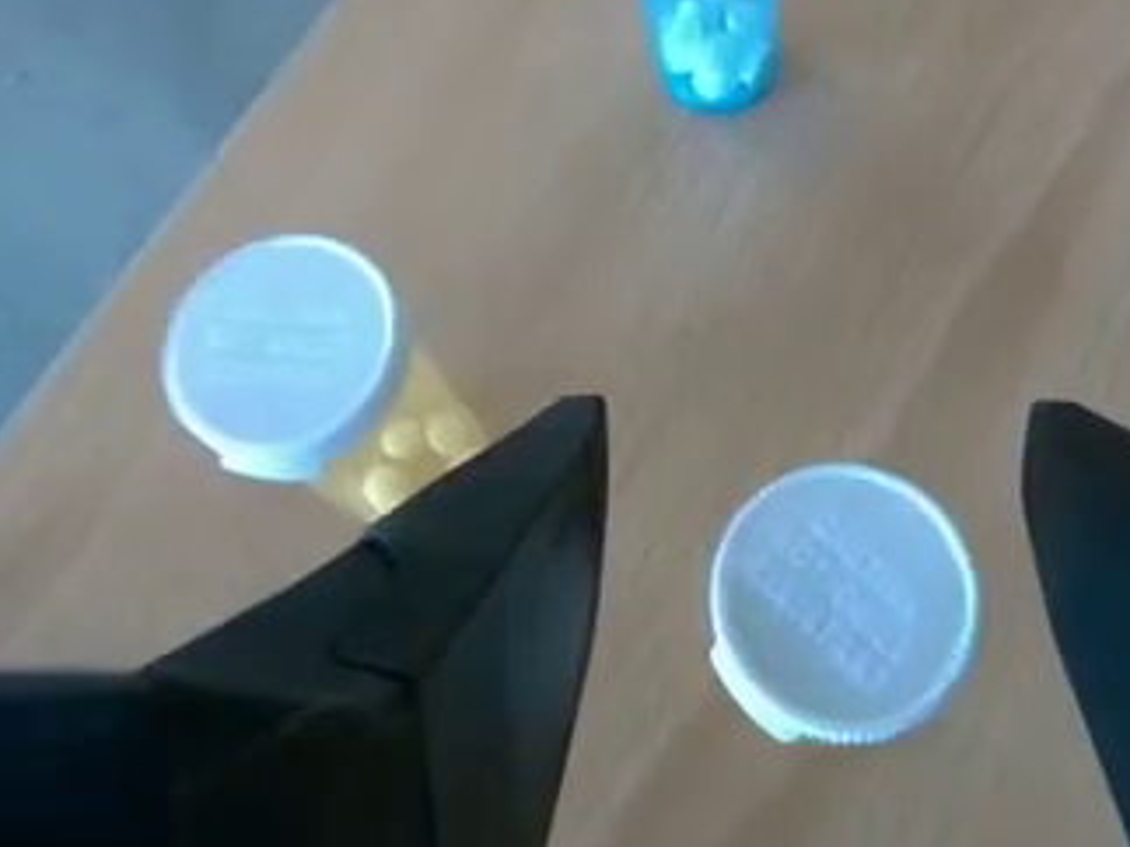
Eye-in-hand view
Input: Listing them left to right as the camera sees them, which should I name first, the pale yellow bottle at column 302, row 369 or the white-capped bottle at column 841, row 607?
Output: the pale yellow bottle
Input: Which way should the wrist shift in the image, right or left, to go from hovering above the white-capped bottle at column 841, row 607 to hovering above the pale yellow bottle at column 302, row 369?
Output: left
